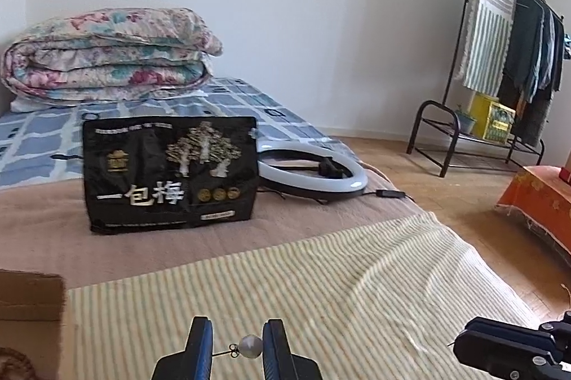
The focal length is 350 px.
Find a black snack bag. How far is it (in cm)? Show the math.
Pixel: (172, 173)
Edge pixels: (167, 115), (174, 228)
Span in pixels = √((174 − 167)² + (228 − 115)²) = 113 px
Real span ≈ 15.1 cm
Depth = focal length × real span ÷ span in pixels = 350 × 15.1 ÷ 113 = 46.8 cm
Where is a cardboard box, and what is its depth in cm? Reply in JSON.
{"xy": [3, 289], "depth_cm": 28.1}
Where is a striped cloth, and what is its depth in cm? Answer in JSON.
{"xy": [346, 291], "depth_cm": 39.9}
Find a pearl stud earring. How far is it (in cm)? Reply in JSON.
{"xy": [251, 346], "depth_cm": 12.1}
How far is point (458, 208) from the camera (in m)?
1.44
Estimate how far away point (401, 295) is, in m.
0.41
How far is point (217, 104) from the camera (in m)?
1.12
